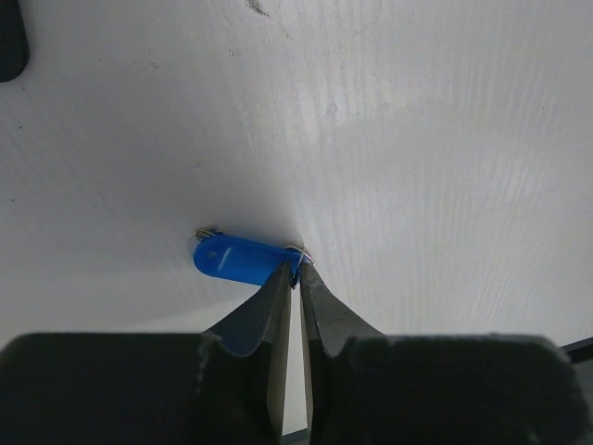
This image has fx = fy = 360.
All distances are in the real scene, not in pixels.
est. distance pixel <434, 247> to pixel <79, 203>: 0.15m
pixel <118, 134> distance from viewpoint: 0.11m
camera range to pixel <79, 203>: 0.12m
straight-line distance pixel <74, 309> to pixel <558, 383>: 0.16m
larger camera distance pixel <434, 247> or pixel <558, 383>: pixel <434, 247>
